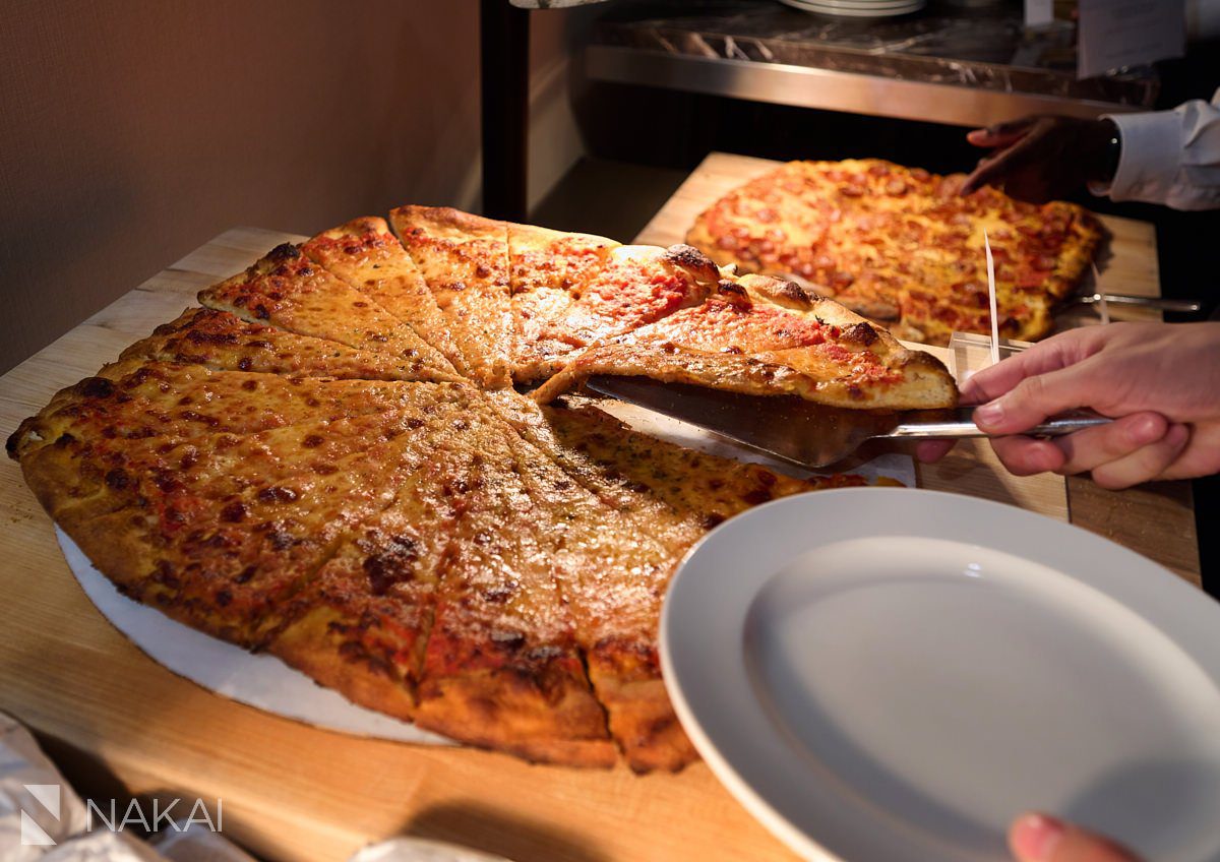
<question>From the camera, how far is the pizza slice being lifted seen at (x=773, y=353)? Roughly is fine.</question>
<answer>0.78 metres.</answer>
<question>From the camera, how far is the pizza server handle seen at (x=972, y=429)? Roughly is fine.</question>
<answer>0.70 metres.</answer>
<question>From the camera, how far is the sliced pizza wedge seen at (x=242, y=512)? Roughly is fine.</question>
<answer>0.69 metres.</answer>
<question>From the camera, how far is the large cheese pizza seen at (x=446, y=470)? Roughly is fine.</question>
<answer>0.72 metres.</answer>
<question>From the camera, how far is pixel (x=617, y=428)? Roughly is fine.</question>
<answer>0.76 metres.</answer>
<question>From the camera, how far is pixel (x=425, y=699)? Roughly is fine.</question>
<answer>0.61 metres.</answer>
